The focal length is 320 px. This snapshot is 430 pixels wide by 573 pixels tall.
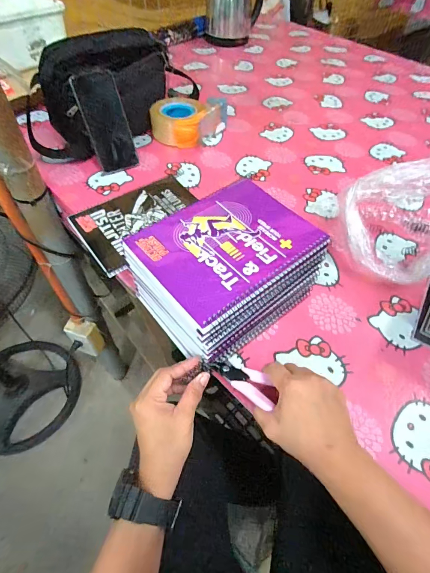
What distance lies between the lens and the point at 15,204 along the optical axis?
576 millimetres

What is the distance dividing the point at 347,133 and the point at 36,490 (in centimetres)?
140.4

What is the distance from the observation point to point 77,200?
573 mm

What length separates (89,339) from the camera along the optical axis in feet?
2.869

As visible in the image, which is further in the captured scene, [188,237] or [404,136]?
[404,136]

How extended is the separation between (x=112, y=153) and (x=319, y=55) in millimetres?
873

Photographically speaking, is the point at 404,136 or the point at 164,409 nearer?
the point at 164,409

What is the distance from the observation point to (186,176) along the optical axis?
63.4 centimetres

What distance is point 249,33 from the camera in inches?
44.12

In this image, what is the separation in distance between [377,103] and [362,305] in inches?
27.78

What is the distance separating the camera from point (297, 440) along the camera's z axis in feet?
0.968

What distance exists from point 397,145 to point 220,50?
729 millimetres

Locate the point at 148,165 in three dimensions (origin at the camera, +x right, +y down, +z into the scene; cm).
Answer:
(-13.7, -25.1, 65.6)

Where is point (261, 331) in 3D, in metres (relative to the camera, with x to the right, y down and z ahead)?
(0.062, 0.060, 0.423)

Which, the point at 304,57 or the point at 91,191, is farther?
the point at 304,57

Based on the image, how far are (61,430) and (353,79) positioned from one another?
1496mm

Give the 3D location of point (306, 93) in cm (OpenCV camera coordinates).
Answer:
(25.2, -53.1, 87.5)

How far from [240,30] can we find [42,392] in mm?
1447

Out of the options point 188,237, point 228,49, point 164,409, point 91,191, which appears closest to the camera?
point 164,409

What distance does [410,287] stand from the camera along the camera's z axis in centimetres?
48.5

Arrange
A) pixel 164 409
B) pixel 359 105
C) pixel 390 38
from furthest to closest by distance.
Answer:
pixel 390 38 → pixel 359 105 → pixel 164 409

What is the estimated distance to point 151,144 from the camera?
69.7 cm

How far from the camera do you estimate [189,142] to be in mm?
682
